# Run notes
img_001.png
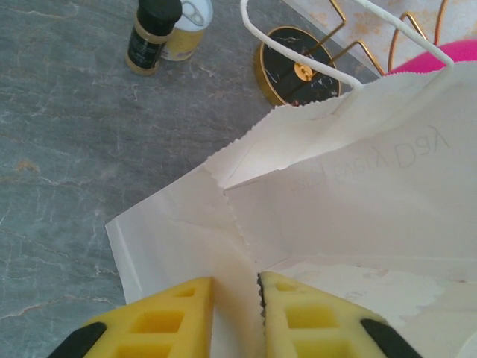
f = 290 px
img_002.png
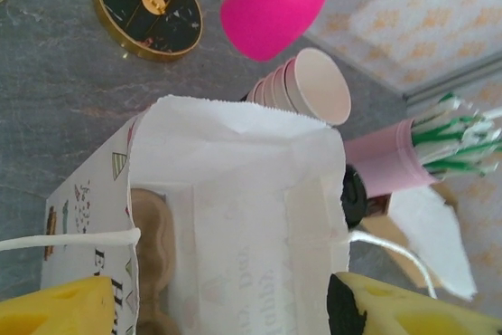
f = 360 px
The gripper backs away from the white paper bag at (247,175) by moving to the left.
